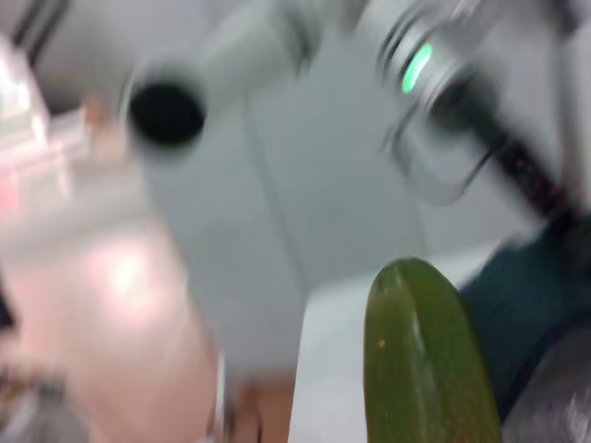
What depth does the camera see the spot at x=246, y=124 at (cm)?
101.8 cm

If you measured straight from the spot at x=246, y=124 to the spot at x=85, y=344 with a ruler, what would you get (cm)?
128.7 cm

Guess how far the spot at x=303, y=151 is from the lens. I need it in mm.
1019 mm

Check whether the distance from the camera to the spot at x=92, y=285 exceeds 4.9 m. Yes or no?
No

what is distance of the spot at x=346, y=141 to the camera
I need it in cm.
98.4 cm

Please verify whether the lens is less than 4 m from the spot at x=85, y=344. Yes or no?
Yes

